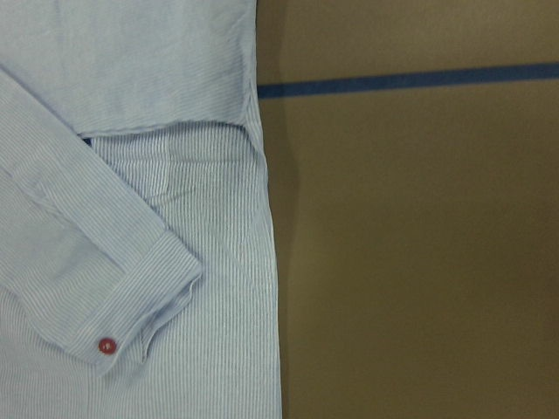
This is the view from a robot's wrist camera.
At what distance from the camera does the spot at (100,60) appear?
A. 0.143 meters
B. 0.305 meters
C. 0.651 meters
B
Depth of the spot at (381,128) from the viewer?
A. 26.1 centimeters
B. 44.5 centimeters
A
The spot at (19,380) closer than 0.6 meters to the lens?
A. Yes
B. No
A
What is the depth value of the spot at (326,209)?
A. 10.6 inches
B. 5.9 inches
A
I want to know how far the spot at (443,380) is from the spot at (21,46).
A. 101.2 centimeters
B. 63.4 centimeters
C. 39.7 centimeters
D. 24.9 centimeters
C
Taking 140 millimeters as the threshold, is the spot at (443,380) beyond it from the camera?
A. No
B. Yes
B
